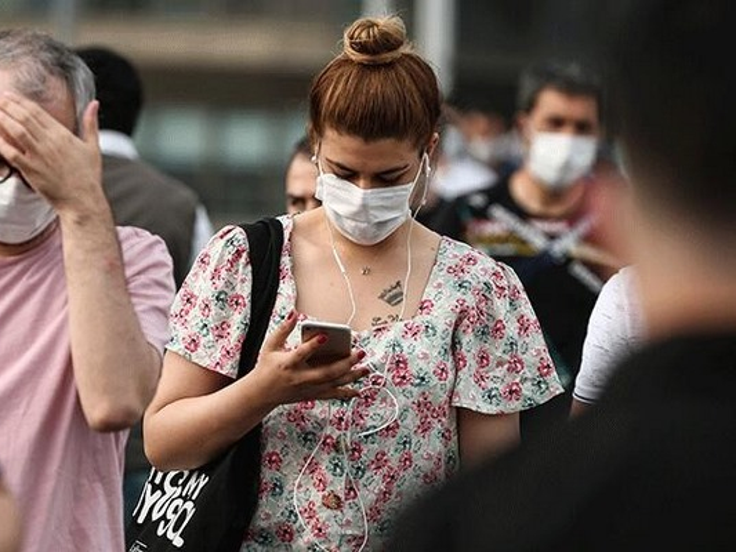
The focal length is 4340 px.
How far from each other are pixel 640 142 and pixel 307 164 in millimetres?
8329

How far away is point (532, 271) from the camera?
43.9 ft

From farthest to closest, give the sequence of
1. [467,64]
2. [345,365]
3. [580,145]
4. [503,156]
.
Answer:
[467,64], [503,156], [580,145], [345,365]

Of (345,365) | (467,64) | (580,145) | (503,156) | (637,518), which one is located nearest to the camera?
(637,518)

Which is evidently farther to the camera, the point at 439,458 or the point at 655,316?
the point at 439,458

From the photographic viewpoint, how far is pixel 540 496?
337 cm

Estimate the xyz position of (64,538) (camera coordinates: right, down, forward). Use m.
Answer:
(-0.53, 0.46, 7.60)

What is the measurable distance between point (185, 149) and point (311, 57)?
6.27m

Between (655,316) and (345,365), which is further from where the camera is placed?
(345,365)

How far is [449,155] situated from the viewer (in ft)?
85.6

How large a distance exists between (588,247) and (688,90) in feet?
33.7

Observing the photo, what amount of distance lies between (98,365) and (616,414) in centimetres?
413

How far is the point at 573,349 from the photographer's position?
41.1 ft

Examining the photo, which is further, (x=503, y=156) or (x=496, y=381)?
(x=503, y=156)

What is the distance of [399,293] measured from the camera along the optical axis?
7.89 m

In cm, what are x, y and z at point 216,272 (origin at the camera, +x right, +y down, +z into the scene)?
(-27, -1, 766)

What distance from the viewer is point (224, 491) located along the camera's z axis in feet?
24.9

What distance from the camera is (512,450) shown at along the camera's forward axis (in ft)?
11.4

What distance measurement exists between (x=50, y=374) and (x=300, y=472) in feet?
1.54

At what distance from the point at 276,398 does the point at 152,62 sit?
187ft

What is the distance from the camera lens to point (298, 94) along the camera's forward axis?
215ft

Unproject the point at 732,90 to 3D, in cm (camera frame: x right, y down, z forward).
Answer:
(28, -14, 335)

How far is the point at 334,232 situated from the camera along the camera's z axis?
317 inches
